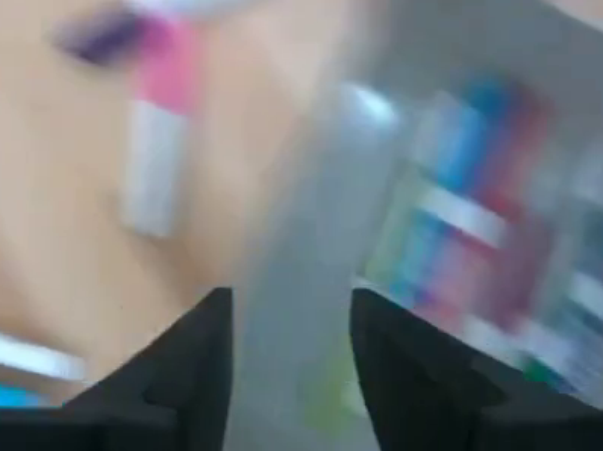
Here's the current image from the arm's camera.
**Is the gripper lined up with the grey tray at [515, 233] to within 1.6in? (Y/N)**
N

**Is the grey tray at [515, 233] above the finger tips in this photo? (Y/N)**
Y

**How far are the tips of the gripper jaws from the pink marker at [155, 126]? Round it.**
5in

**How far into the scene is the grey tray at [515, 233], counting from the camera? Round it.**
8in

